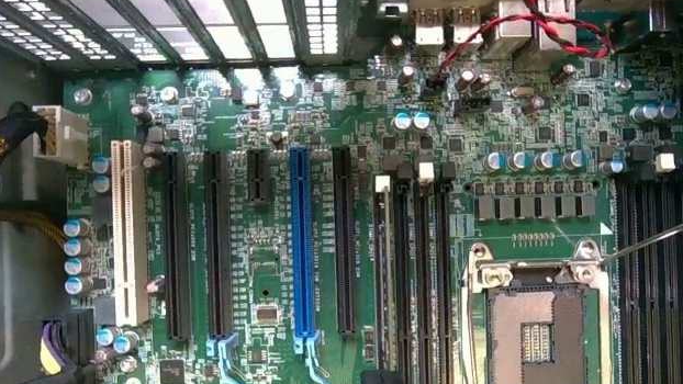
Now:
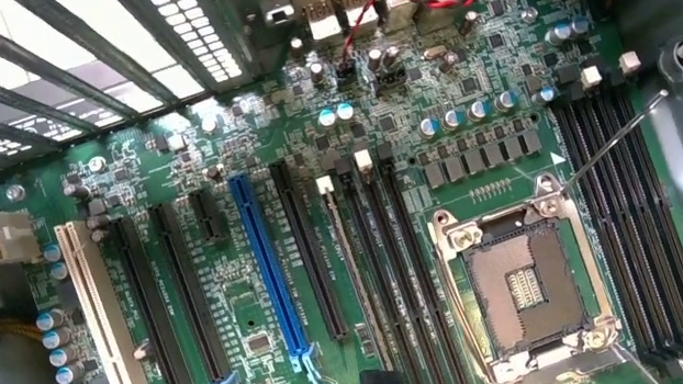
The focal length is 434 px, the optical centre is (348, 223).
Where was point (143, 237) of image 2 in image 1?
[189, 178]
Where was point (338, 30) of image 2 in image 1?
[441, 41]
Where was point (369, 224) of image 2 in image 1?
[408, 234]
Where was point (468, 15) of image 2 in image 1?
[566, 67]
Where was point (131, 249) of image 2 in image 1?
[176, 185]
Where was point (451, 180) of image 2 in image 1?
[500, 218]
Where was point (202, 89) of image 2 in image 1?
[293, 55]
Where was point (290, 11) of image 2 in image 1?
[403, 9]
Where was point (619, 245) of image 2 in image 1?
[638, 331]
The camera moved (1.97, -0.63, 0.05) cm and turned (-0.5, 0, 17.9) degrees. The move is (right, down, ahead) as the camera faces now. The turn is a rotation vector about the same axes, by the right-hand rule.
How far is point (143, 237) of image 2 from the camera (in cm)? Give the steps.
Match in image 1: (189, 178)
Lens distortion: small
With the camera's turn undone = (189, 178) rotated by (0.5, 0, -17.9) degrees = (182, 225)
Disparity in x = 182 - 143 = 39 px
Pixels from centre = 182 - 348 = -166 px
Depth = (focal length * move right - pixels from centre * move ahead) / disparity = (434 * 1.97 - (-166) * 0.05) / 39 = (854.98 - (-8.3)) / 39 = 863.28 / 39 = 22.1 cm
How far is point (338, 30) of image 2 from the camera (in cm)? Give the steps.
Match in image 1: (441, 41)
Lens distortion: small
With the camera's turn undone = (441, 41) rotated by (0.5, 0, -17.9) degrees = (380, 17)
Disparity in x = 380 - 338 = 42 px
Pixels from centre = 380 - 348 = 32 px
Depth = (focal length * move right - pixels from centre * move ahead) / disparity = (434 * 1.97 - 32 * 0.05) / 42 = (854.98 - 1.6) / 42 = 853.38 / 42 = 20.3 cm
